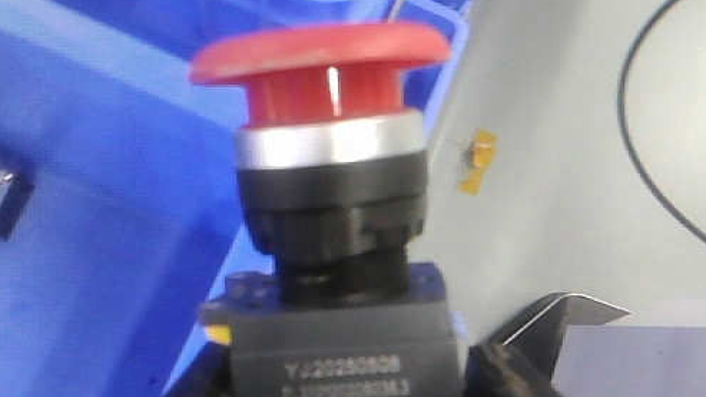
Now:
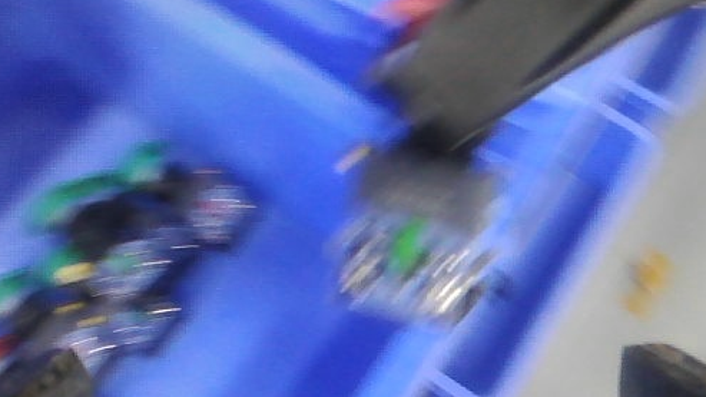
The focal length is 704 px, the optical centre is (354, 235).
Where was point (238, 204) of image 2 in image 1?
[2, 175]
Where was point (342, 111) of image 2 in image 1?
[84, 45]
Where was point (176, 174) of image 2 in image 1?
out of view
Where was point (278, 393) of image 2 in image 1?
[101, 385]
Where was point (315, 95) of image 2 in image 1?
[44, 29]
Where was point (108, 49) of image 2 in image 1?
out of view
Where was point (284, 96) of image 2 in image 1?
[4, 36]
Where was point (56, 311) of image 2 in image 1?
out of view
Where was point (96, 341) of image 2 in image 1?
out of view
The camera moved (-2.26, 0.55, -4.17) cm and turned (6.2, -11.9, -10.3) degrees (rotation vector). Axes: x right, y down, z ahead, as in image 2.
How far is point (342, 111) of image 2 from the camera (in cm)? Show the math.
Match in image 1: (84, 45)
Lens distortion: small
Without the rotation = (84, 45) rotated by (-6.2, 11.9, 10.3) degrees = (274, 103)
Shift in x = 274 - 342 = -68 px
Pixels from centre = 274 - 354 = -80 px
Depth = (focal length * move right - pixels from centre * move ahead) / shift = (704 * (-2.26) - (-80) * (-4.17)) / (-68) = (-1591.04 - 333.6) / (-68) = -1924.64 / (-68) = 28.3 cm
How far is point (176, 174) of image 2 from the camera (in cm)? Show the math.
Match in image 1: out of view, so can't triangulate
Estimated depth: about 41.5 cm
